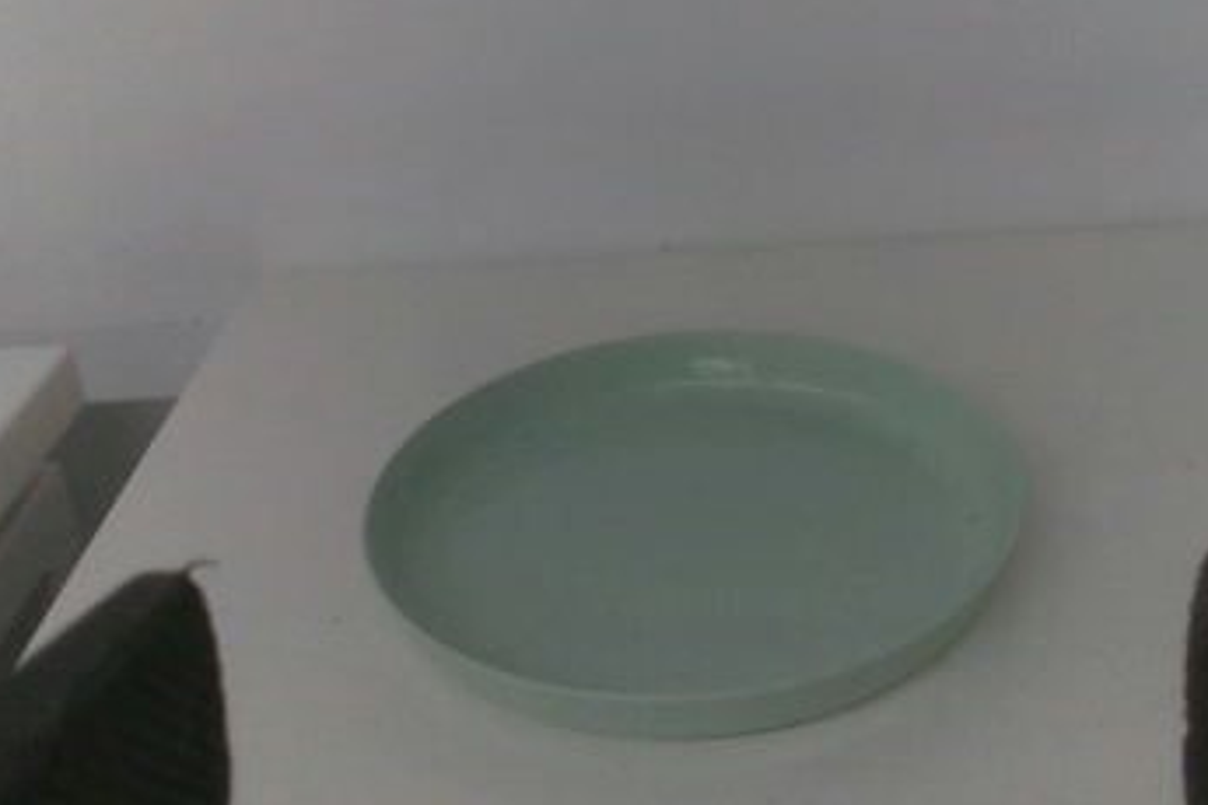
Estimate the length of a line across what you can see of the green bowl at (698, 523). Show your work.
True span ≈ 17.8 cm
Opposite edges: (365, 535), (1017, 535)
Span in the image = 1017 - 365 = 652 px
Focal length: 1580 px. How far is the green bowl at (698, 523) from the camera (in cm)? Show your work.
Distance from the camera = focal length × true span / span in the image = 1580 × 17.8 / 652 = 43.1 cm
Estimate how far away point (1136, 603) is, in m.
0.411
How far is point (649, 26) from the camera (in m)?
0.601
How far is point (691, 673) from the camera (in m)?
0.398
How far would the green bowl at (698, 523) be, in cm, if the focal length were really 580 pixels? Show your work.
Distance from the camera = focal length × true span / span in the image = 580 × 17.8 / 652 = 15.8 cm
